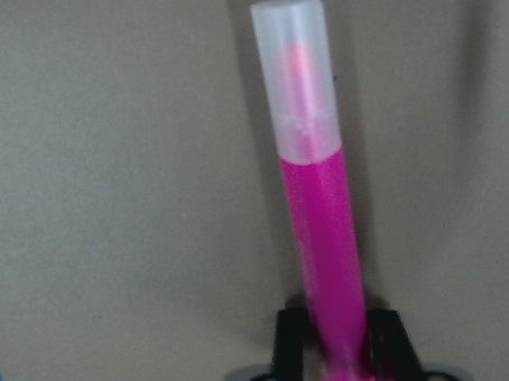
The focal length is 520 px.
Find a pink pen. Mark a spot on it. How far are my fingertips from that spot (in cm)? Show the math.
Where the fingertips would meet: at (336, 343), depth ≈ 16.0 cm
Pink pen: at (289, 24), depth ≈ 11.3 cm
Forward = object depth − fingertip depth = 11.3 − 16.0 = -4.7 cm
Right of the fingertips ≈ -1.4 cm
Down from the fingertips ≈ -8.6 cm
Distance = √(forward² + right² + down²) = √((-4.7)² + (-1.4)² + (-8.6)²) = 9.9 cm
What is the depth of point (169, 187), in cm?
13.9
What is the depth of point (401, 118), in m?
0.13
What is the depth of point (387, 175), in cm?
13.6
